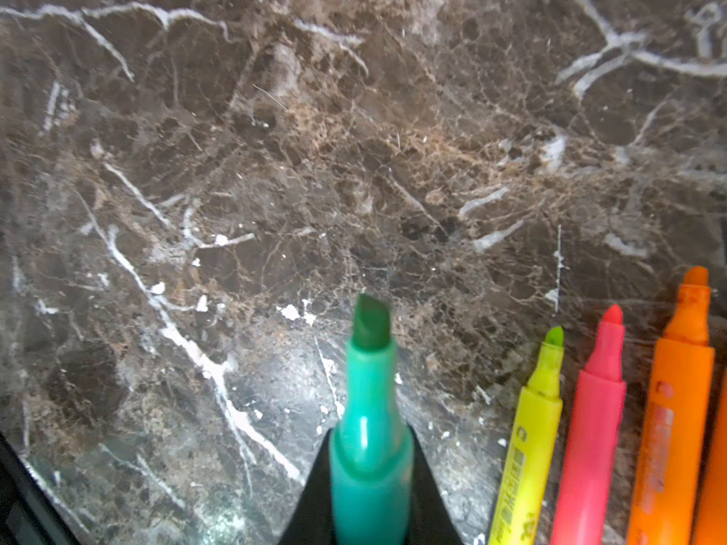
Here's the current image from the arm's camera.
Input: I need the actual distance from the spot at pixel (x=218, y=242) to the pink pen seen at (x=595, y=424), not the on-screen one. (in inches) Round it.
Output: around 8 in
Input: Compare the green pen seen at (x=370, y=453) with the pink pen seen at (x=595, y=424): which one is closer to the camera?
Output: the green pen
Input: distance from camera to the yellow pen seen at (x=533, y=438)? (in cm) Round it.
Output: around 12 cm
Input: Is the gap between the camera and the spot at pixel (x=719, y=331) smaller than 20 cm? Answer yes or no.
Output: yes
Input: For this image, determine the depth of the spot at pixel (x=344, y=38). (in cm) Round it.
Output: around 17 cm
